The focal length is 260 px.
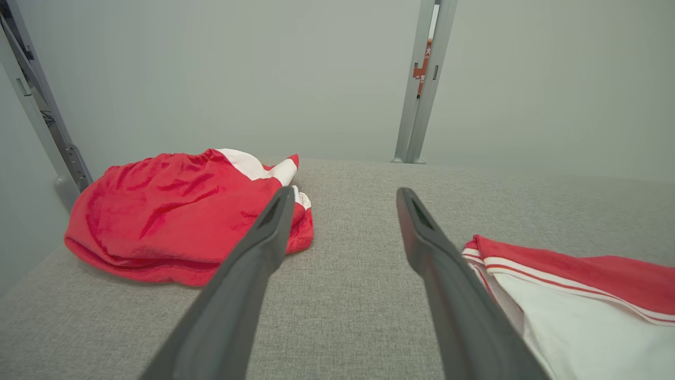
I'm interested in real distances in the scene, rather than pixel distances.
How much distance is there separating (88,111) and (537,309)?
1.029 m

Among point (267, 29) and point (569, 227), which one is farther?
point (267, 29)

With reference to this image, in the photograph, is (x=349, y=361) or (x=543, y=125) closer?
(x=349, y=361)

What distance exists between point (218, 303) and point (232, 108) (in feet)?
2.340

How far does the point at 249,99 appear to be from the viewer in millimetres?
676

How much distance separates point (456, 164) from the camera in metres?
0.764

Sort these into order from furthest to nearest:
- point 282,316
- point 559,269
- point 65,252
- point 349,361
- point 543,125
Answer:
point 543,125
point 65,252
point 559,269
point 282,316
point 349,361

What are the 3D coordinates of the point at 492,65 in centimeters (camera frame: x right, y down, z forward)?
(38.5, -28.9, 62.7)

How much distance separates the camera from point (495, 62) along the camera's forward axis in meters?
0.624

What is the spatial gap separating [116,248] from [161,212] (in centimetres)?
5.6

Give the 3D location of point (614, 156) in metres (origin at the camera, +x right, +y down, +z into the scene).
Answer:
(0.846, -0.077, 0.746)

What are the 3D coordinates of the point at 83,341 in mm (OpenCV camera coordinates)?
(-184, 116, 174)

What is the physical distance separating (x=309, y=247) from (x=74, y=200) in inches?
26.79

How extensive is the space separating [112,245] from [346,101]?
578mm

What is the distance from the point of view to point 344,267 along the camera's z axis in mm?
236

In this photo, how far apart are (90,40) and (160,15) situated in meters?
0.202

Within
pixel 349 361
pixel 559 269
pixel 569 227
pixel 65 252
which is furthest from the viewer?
pixel 569 227

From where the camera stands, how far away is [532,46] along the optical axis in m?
0.603

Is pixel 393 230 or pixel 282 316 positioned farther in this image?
pixel 393 230

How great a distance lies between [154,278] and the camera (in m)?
0.208

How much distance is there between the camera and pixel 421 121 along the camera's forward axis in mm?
705

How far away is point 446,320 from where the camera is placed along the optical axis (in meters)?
0.063

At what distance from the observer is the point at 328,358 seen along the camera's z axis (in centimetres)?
17.4
